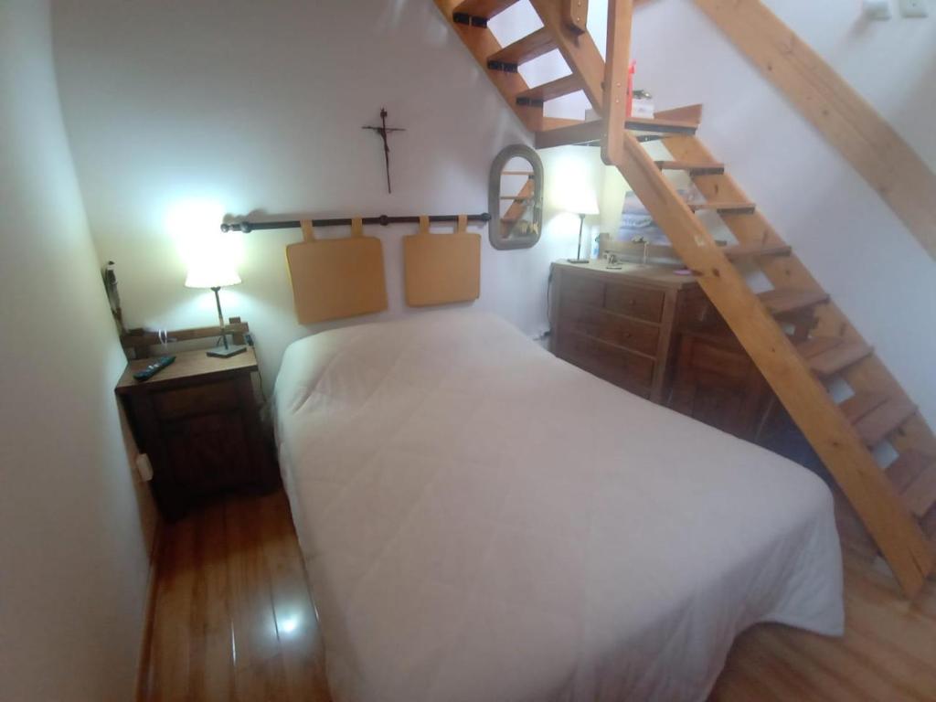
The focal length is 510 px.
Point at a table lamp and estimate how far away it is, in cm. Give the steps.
Pixel: (215, 281)
Endpoints: (208, 247), (228, 357)
Size in pixels = sqrt((228 - 208)**2 + (357 - 247)**2) = 112 px
True size ~ 38.0 cm
Distance = focal length * true size / size in pixels = 510 * 38.0 / 112 = 173.0 cm
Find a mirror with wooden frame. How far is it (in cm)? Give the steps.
Pixel: (515, 198)
Endpoints: (513, 248), (518, 144)
Size in pixels = sqrt((518 - 513)**2 + (248 - 144)**2) = 104 px
True size ~ 48.0 cm
Distance = focal length * true size / size in pixels = 510 * 48.0 / 104 = 235.4 cm
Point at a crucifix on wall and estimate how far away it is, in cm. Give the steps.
Pixel: (387, 146)
Endpoints: (382, 108), (390, 192)
Size in pixels = sqrt((390 - 382)**2 + (192 - 108)**2) = 84 px
True size ~ 32.6 cm
Distance = focal length * true size / size in pixels = 510 * 32.6 / 84 = 197.9 cm
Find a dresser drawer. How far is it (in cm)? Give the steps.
Pixel: (610, 327)
Endpoints: (559, 312), (657, 343)
Size in pixels = sqrt((657 - 559)**2 + (343 - 312)**2) = 103 px
True size ~ 46.6 cm
Distance = focal length * true size / size in pixels = 510 * 46.6 / 103 = 230.7 cm
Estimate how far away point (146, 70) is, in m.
1.634
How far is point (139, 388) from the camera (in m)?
1.622
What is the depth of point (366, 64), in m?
1.900
